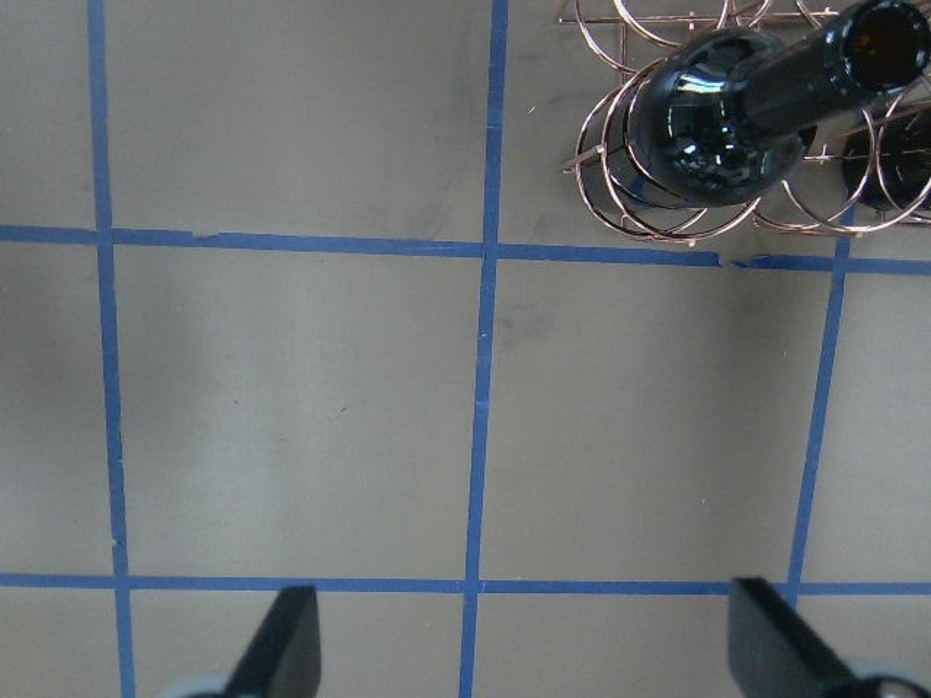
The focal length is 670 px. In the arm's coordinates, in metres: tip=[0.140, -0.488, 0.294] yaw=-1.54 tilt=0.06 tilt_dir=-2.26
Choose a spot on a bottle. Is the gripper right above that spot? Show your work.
Bottle: at (719, 124)
Where the gripper would land: (468, 377)
Offset right in the image ≈ 0.090 m
Offset up in the image ≈ 0.130 m
Image right, in the arm's axes = (cos(yaw), sin(yaw)) = (cos(-1.54), sin(-1.54)) = (0.031, -1.000)
Image up, in the arm's axes = (-sin(yaw), cos(yaw)) = (1.000, 0.031)
Move = offset right × image right + offset up × image up = 0.090 × (0.031, -1.000) + 0.130 × (1.000, 0.031) = (0.133, -0.086) m
Target = tip + move = (0.140, -0.488) + (0.133, -0.086) = (0.273, -0.574) m
Length of the move = √(0.133² + (-0.086)²) = 0.158 m
Lined up (within 0.02 m)? 0.158 ≥ 0.02, so no
